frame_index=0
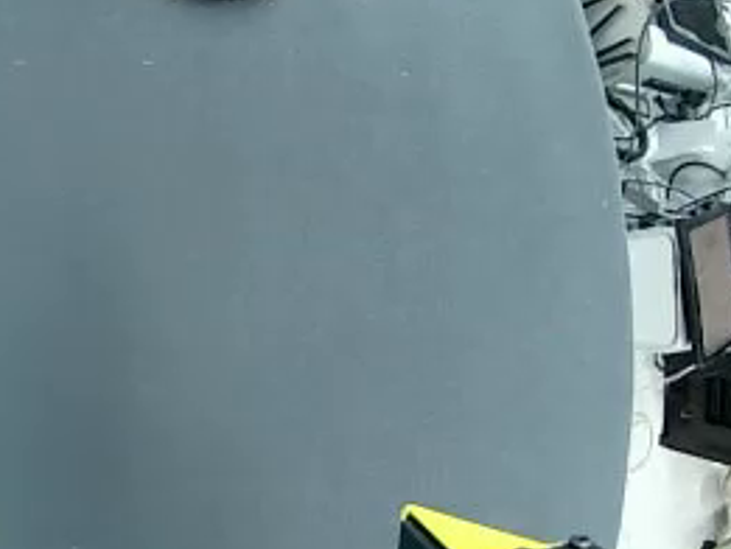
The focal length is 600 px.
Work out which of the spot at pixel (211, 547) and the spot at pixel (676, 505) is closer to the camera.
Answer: the spot at pixel (211, 547)
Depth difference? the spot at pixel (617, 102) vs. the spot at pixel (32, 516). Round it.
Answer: 97 centimetres
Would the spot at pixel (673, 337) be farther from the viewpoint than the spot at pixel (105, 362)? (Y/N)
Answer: Y
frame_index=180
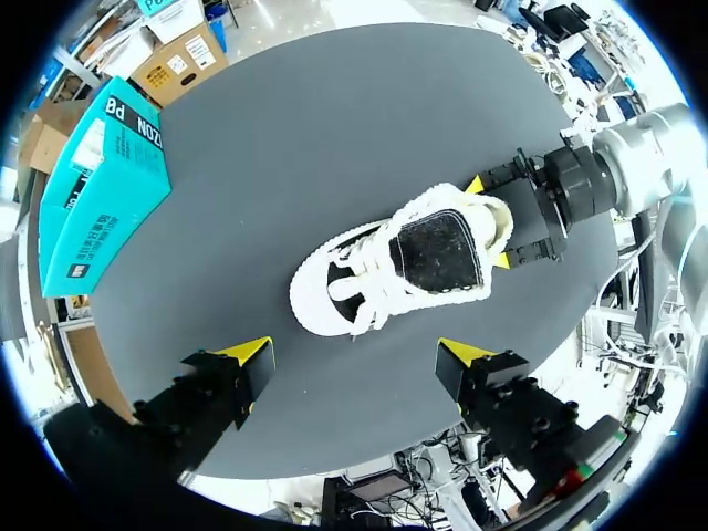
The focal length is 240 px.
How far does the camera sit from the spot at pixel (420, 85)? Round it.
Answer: 28 centimetres
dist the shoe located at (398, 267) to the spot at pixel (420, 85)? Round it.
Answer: 30 centimetres
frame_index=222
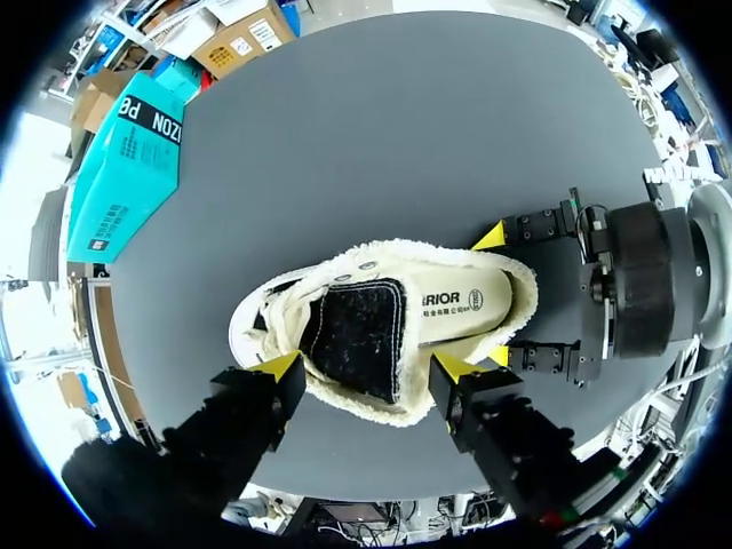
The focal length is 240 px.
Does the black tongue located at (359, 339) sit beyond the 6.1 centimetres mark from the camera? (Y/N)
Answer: Y
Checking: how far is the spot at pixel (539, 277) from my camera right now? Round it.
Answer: 19 centimetres
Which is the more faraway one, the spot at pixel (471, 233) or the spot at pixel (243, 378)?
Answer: the spot at pixel (471, 233)
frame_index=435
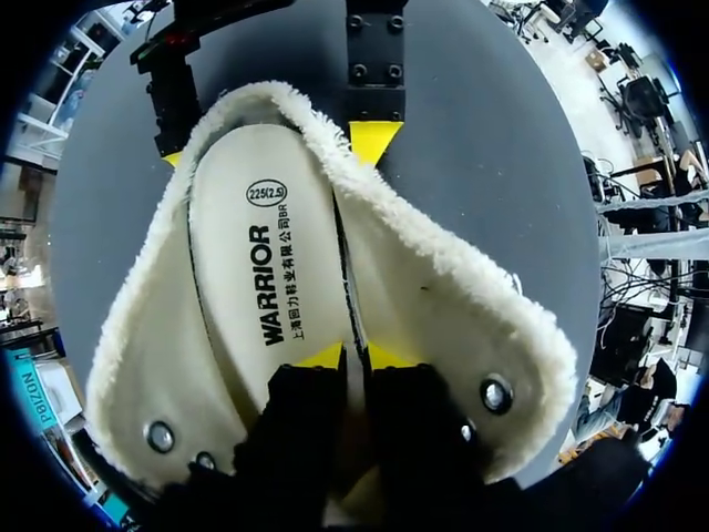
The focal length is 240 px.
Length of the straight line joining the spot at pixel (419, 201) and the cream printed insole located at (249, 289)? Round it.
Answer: 9 centimetres
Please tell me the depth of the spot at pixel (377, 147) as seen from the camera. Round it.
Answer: 8 centimetres
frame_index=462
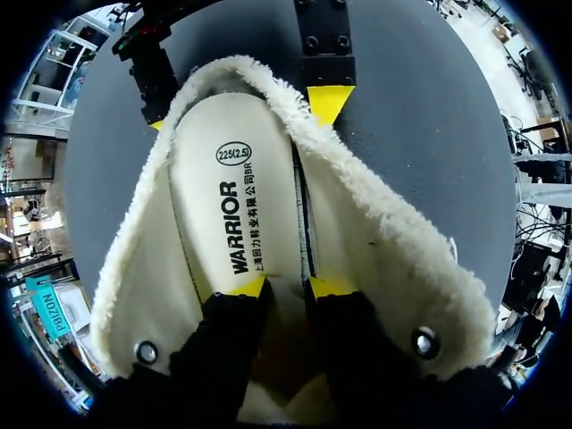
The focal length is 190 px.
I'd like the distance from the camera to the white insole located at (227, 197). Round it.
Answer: 9 centimetres
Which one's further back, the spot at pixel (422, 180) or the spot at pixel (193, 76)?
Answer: the spot at pixel (422, 180)
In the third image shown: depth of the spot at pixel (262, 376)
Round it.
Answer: 8 centimetres
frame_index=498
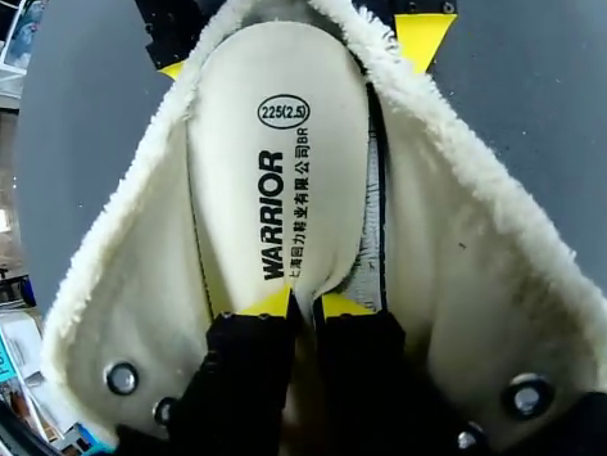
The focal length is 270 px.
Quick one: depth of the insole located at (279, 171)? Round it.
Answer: 9 centimetres
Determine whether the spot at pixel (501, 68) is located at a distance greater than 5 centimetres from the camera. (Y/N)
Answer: Y
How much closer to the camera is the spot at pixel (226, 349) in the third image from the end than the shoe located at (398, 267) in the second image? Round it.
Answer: 10 centimetres
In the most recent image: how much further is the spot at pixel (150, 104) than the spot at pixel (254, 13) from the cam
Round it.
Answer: 6 centimetres
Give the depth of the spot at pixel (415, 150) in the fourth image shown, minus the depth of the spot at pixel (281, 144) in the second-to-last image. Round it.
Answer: 3 centimetres
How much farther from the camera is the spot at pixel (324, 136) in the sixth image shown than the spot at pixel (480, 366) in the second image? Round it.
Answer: 2 centimetres
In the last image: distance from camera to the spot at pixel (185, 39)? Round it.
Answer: 8 centimetres
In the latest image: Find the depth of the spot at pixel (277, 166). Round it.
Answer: 9 centimetres
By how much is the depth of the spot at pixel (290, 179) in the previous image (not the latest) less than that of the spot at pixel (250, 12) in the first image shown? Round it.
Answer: 23 centimetres
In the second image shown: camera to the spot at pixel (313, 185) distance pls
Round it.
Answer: 27 centimetres
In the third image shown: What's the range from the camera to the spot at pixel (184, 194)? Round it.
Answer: 27 centimetres
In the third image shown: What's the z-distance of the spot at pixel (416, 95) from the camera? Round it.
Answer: 21 centimetres
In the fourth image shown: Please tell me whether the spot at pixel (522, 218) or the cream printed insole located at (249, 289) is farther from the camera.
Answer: the spot at pixel (522, 218)
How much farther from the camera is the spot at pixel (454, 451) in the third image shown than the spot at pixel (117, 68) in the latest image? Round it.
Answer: 6 centimetres
